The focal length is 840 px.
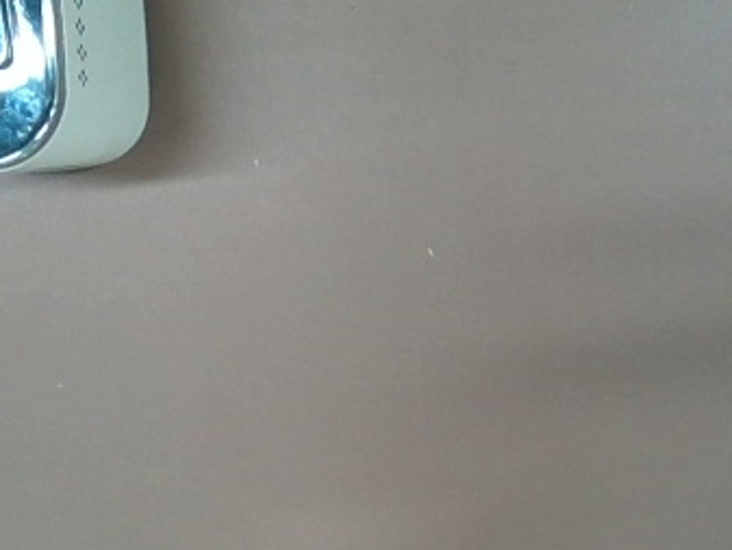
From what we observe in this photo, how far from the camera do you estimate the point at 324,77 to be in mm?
594

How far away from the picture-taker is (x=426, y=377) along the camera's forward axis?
0.623 metres

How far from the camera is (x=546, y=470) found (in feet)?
2.065

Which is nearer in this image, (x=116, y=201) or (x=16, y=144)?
(x=16, y=144)

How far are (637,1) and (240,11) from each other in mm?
270

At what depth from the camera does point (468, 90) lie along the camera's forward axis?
1.937 ft

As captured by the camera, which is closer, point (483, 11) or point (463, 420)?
point (483, 11)

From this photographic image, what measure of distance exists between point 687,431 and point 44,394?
0.487 m

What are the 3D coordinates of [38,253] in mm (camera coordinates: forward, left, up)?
(621, 241, 15)

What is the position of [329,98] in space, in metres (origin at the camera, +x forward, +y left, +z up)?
(0.595, 0.026, 0.122)

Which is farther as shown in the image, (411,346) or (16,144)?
(411,346)

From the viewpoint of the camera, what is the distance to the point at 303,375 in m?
0.627

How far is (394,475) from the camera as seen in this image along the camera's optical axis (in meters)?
0.635

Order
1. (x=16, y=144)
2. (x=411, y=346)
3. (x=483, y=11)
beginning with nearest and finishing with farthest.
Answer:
(x=16, y=144) < (x=483, y=11) < (x=411, y=346)

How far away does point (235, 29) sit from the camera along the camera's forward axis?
0.591m

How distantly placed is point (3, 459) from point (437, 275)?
0.366m

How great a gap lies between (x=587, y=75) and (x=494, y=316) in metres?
0.179

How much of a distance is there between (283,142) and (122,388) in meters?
0.221

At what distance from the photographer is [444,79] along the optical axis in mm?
590

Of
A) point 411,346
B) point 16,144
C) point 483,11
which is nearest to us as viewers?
point 16,144

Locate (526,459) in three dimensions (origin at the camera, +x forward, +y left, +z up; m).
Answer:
(0.629, -0.122, -0.140)

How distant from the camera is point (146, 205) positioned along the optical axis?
2.011ft

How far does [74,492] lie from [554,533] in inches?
14.75
